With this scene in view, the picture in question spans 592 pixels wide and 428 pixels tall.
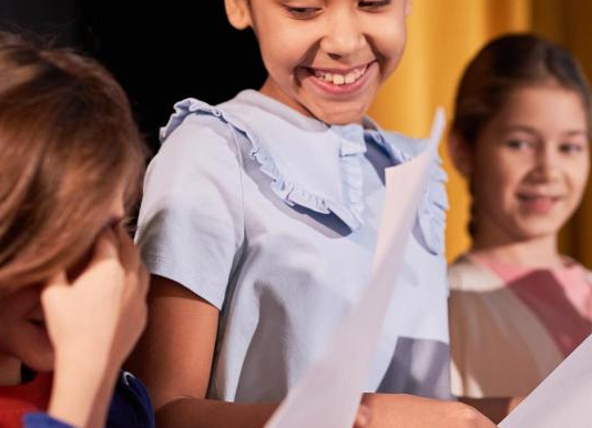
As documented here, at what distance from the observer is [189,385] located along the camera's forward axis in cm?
122

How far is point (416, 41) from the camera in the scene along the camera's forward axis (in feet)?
8.16

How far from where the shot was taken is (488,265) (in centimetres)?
191

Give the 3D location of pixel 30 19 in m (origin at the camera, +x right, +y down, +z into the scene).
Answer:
(-0.37, -0.27, 2.02)

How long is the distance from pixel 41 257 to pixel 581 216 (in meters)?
1.77

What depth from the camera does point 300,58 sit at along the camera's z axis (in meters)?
1.34

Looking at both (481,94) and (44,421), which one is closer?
(44,421)

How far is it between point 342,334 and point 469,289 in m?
0.96

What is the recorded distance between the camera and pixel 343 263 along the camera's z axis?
1.30 m

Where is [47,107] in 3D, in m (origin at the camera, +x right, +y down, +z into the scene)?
(-0.17, -0.07, 0.99)

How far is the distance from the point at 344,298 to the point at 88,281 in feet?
1.19

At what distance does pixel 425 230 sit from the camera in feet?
4.66

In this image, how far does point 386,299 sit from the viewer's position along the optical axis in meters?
0.99

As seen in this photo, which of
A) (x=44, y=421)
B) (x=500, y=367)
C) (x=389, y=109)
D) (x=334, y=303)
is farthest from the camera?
(x=389, y=109)

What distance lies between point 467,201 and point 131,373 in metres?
1.32

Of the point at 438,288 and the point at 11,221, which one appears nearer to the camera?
the point at 11,221

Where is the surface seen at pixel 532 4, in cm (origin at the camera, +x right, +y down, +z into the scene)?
(44, -39, 262)

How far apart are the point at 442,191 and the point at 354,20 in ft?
0.91

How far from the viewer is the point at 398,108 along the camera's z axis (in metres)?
2.42

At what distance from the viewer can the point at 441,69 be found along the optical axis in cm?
249

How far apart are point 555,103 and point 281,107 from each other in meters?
0.60

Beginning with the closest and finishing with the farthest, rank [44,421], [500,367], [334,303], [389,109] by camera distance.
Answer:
[44,421] → [334,303] → [500,367] → [389,109]

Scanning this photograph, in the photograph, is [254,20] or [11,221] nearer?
[11,221]
